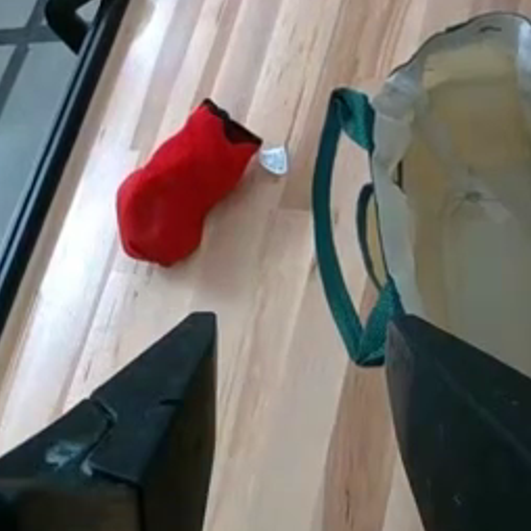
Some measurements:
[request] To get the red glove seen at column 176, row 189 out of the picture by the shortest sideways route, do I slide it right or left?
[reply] left
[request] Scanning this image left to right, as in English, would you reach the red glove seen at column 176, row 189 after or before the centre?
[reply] before
